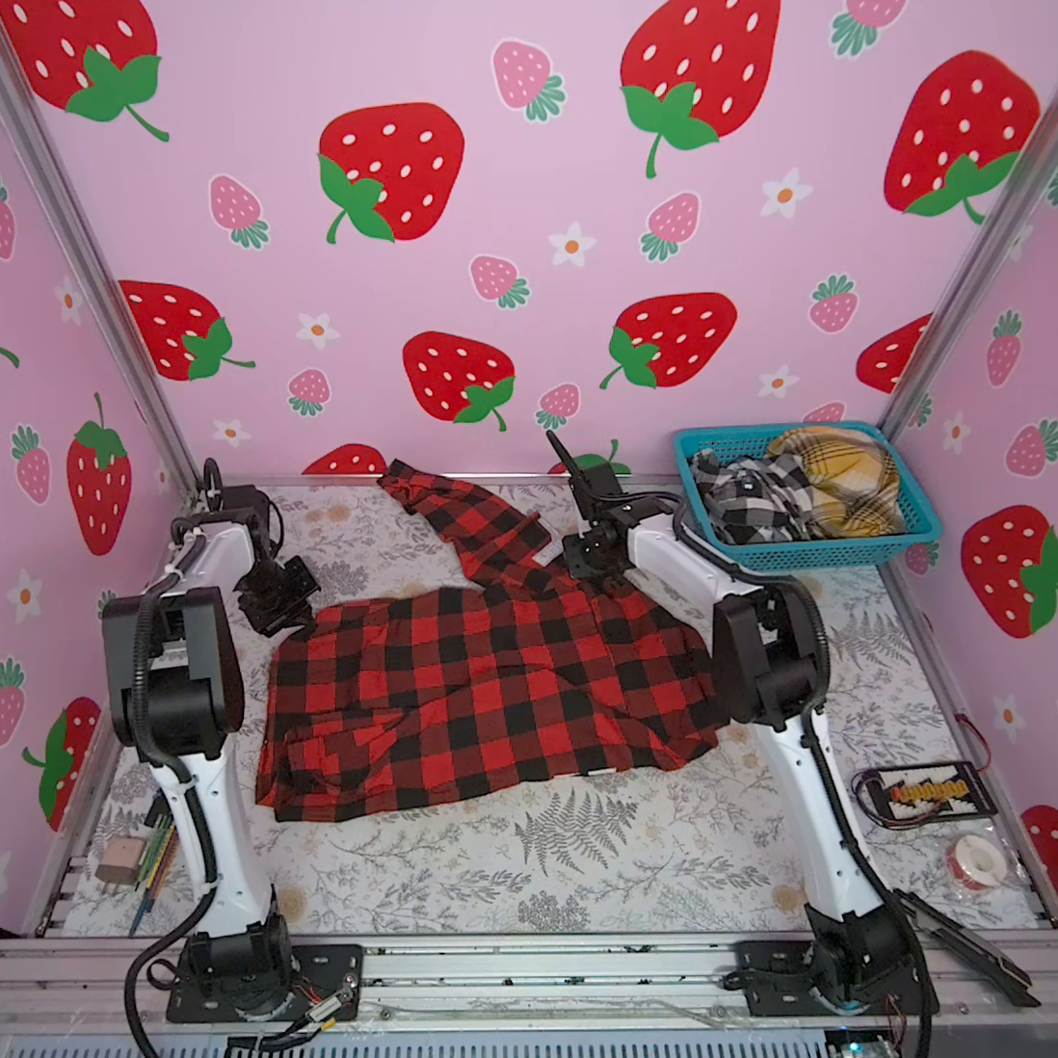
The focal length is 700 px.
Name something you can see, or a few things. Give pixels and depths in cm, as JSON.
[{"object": "white black plaid shirt", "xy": [757, 500], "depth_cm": 106.3}, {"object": "teal plastic basket", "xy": [791, 491], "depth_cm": 110.2}]
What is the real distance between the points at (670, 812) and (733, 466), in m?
0.57
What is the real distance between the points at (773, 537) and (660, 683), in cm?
28.7
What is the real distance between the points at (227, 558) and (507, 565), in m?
0.50
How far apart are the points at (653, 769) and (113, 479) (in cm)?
86.1
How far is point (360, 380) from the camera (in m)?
1.12
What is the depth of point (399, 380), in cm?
111.4
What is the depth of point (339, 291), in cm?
100.2
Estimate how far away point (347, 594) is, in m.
1.09
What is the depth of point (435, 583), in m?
1.10
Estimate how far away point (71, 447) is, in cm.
93.1
